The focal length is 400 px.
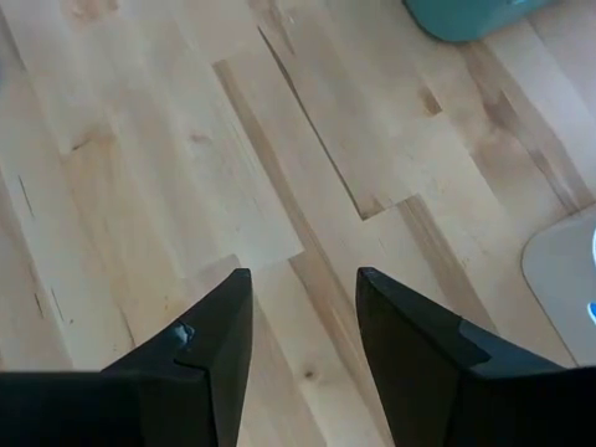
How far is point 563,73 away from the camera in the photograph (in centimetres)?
29.1

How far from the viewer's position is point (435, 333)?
73 mm

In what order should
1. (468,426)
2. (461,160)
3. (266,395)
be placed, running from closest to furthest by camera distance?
(468,426)
(266,395)
(461,160)

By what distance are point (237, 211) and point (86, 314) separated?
126 mm

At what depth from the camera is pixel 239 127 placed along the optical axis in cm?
28.9

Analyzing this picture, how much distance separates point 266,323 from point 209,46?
0.206 m

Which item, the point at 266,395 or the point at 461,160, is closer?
the point at 266,395

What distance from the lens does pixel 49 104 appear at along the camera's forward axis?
0.293m

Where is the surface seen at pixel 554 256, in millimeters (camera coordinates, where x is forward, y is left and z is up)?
(235, -144, -19)

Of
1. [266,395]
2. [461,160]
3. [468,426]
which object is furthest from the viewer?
[461,160]

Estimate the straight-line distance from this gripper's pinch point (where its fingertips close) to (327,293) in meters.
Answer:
0.165

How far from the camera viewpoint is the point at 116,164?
0.938 ft

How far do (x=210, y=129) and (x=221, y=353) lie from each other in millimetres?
247

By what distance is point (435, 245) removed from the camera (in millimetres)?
275

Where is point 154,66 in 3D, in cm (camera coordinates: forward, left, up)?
(29.6, 10.8, 11.8)

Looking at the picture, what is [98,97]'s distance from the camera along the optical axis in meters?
0.294

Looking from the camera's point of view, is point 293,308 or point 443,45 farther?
point 443,45

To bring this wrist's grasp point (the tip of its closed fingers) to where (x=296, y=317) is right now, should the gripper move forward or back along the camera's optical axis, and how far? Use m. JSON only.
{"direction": "forward", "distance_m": 0.159}

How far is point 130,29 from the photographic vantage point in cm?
30.1

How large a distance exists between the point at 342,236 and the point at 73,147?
0.676ft

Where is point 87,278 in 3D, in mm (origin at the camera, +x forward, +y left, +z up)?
(274, 147, -39)

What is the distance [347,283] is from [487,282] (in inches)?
3.60

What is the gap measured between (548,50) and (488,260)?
0.158 meters

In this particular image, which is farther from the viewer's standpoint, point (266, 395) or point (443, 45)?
point (443, 45)

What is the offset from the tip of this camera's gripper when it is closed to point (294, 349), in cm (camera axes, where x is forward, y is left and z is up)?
(15.6, 0.7, -6.5)

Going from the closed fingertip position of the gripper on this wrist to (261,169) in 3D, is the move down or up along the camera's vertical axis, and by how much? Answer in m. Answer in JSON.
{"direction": "up", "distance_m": 0.056}

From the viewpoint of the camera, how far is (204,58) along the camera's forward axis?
11.69 inches
